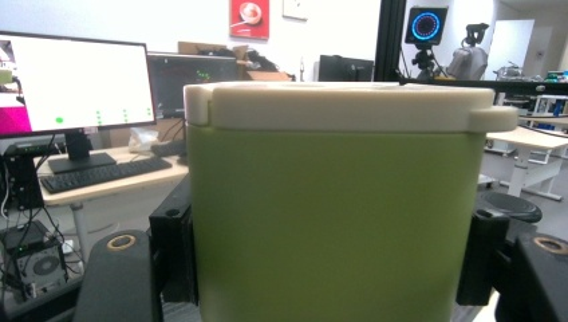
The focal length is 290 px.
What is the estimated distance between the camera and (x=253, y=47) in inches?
118.09

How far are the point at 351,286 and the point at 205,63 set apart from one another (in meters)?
1.59

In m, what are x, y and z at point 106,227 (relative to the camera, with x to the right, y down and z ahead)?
(-0.873, 0.322, 1.417)

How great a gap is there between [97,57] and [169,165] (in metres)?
0.51

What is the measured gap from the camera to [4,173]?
1.99 meters

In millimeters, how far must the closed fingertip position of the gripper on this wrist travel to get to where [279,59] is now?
3220

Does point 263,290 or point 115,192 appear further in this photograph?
point 115,192

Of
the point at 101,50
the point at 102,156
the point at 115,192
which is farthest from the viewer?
the point at 102,156

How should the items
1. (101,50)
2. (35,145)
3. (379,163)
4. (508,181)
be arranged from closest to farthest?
1. (379,163)
2. (101,50)
3. (35,145)
4. (508,181)

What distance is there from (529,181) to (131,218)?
2.93 meters

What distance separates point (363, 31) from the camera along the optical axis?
363.4 centimetres

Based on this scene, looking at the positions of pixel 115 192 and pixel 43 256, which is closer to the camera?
pixel 115 192

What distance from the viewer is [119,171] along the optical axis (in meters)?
1.12

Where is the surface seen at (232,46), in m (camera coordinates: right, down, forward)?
(-0.522, -1.156, 2.911)

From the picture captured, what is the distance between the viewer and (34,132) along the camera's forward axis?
106.3 centimetres

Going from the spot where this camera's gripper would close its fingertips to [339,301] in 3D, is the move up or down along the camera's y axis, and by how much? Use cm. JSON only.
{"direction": "down", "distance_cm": 2.3}

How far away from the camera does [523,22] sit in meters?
4.94

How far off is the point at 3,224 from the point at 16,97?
1494 millimetres

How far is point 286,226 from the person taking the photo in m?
0.06

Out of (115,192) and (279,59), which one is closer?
(115,192)

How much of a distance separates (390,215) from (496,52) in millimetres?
6466

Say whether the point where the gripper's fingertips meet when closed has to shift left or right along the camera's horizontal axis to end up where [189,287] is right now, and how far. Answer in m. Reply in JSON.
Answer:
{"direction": "left", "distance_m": 0.034}

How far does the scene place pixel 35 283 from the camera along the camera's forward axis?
1.15m

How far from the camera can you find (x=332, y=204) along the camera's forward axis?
0.06 meters

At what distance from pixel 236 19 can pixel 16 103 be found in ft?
7.32

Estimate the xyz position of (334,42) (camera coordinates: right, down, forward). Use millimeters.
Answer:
(591, -1418, 3451)

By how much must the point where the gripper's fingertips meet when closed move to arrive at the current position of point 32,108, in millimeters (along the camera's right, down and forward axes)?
(-923, -202, 933)
